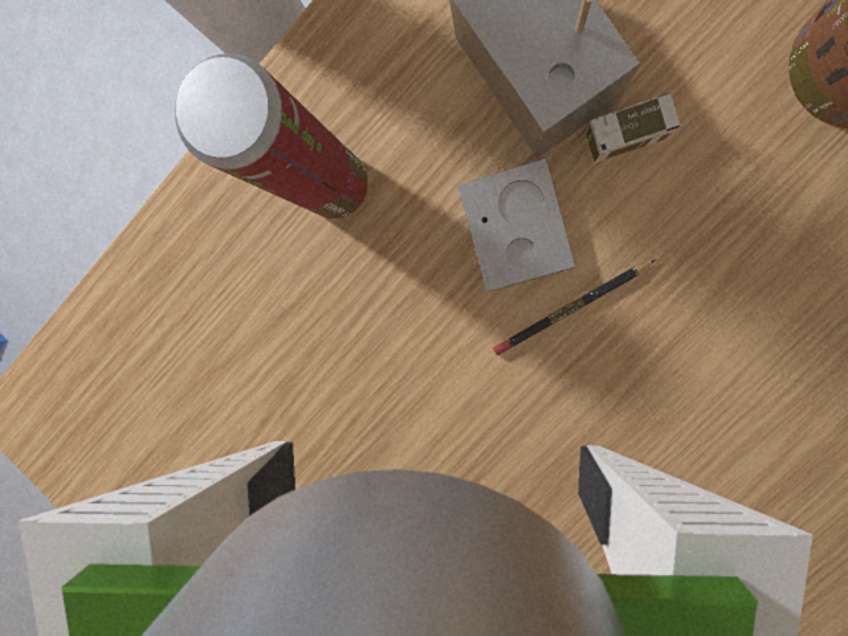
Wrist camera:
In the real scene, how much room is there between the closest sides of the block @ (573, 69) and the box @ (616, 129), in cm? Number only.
0.5
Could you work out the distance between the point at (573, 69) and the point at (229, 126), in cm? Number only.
19.8
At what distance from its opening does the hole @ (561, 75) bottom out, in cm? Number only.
0.5
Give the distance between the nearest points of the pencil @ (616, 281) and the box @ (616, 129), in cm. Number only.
8.0
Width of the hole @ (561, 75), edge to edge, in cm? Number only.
1.6
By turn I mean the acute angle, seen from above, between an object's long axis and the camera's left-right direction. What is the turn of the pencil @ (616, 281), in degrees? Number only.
31
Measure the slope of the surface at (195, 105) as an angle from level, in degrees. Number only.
0
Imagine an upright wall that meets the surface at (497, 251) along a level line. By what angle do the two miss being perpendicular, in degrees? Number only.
0
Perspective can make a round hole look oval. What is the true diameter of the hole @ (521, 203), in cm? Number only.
3.3
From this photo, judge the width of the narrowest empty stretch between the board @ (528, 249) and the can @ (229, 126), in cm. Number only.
7.0
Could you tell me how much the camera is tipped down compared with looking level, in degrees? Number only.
79
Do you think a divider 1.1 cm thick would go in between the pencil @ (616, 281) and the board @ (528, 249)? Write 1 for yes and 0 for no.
1
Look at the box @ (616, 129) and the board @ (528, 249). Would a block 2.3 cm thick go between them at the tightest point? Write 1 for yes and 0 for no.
1
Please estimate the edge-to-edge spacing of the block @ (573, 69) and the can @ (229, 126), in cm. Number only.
11.0
